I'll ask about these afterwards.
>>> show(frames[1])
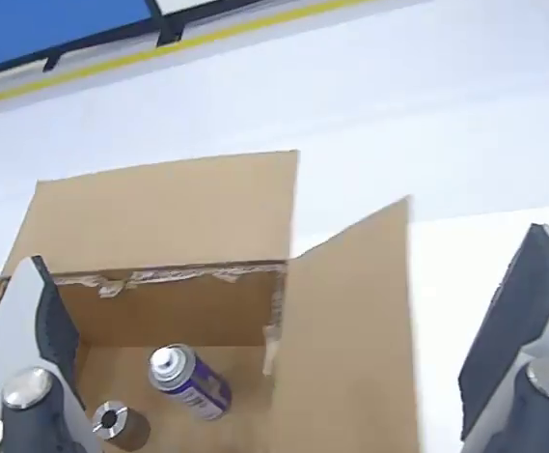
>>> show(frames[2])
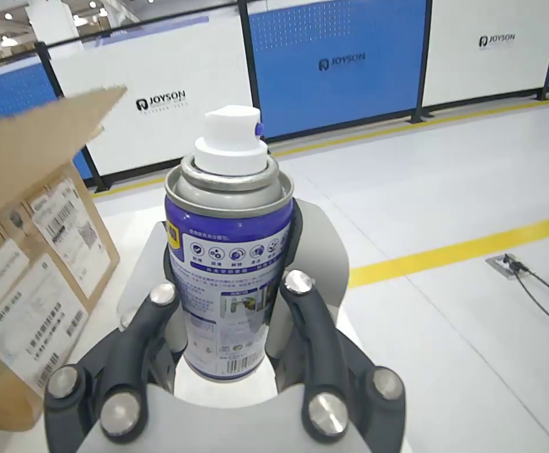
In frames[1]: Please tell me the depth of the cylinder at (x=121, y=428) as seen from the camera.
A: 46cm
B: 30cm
A

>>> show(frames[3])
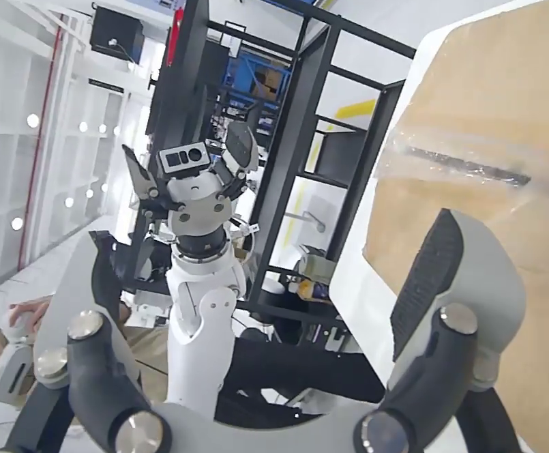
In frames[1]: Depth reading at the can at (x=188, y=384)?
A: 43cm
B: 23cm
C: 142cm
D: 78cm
A

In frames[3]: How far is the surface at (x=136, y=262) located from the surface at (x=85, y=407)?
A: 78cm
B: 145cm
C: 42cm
A

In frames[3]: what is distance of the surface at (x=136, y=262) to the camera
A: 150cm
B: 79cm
B

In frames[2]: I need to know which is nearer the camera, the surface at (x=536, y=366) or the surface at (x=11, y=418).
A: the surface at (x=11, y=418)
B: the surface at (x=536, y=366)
A

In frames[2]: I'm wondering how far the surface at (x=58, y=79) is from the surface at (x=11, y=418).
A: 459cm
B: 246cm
B

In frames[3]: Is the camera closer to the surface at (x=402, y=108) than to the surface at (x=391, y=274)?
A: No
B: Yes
A

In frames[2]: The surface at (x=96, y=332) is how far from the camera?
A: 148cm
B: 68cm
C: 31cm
C

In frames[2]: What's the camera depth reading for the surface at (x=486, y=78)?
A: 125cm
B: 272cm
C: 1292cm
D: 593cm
B

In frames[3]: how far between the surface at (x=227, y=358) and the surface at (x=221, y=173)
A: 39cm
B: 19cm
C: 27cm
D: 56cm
C

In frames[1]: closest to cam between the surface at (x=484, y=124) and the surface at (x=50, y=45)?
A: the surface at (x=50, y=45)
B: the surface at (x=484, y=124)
B

